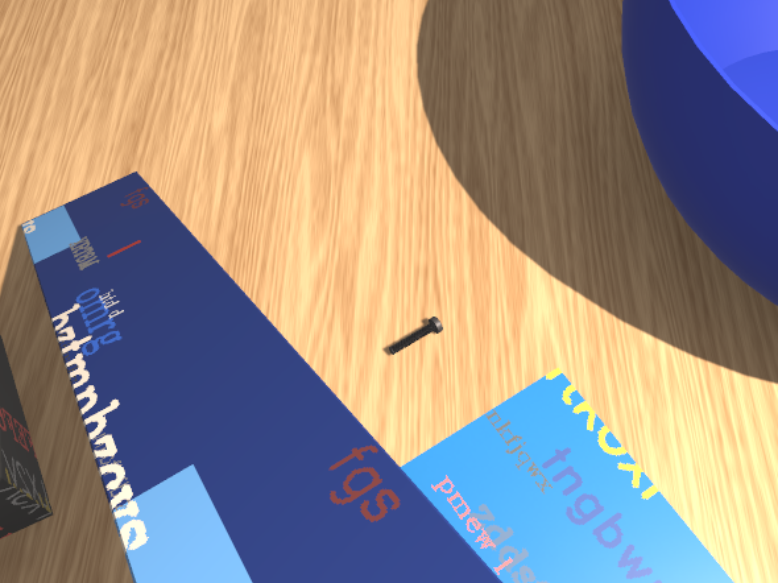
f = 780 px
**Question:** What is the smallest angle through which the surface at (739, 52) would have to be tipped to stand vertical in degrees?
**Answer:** 43 degrees.

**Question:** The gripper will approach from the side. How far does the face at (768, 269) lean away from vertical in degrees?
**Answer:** 21 degrees.

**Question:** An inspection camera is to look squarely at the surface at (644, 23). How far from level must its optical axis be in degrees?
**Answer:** 4 degrees.

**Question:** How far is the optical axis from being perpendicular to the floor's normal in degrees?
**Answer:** 61 degrees.

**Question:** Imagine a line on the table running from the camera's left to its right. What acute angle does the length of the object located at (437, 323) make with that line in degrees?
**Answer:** 34 degrees.

